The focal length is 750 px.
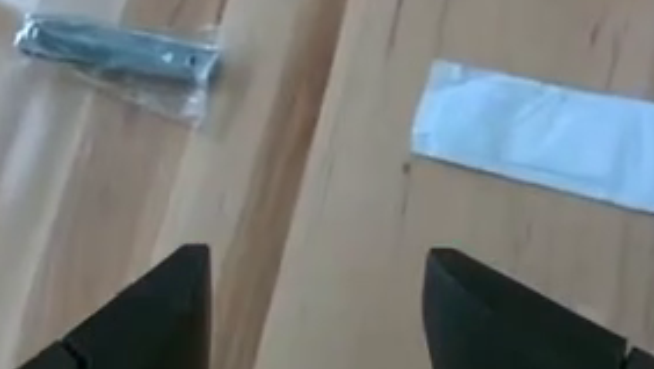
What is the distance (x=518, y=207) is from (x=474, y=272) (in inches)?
4.32

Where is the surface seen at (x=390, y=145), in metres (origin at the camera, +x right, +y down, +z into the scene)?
(0.018, -0.011, 0.220)

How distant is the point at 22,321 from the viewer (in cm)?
24.4

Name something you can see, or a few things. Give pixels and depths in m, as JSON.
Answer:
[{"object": "silvery tube", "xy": [114, 52], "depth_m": 0.251}, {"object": "flat white sachet", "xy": [604, 154], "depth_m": 0.199}]

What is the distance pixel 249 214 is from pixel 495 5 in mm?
94

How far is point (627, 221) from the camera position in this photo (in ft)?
0.632

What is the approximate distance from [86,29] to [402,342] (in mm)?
151

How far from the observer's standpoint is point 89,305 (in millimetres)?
238

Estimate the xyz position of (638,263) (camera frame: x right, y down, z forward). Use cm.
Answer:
(7.4, 1.9, 18.9)

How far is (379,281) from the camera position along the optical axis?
8.21 inches

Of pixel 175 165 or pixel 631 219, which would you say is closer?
pixel 631 219

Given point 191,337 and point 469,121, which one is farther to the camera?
point 469,121

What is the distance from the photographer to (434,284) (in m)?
0.101

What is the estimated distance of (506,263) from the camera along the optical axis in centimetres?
19.9

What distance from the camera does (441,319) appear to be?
99mm

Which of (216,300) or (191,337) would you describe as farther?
(216,300)

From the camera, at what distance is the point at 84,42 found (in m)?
0.255

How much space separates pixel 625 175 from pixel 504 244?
0.112ft
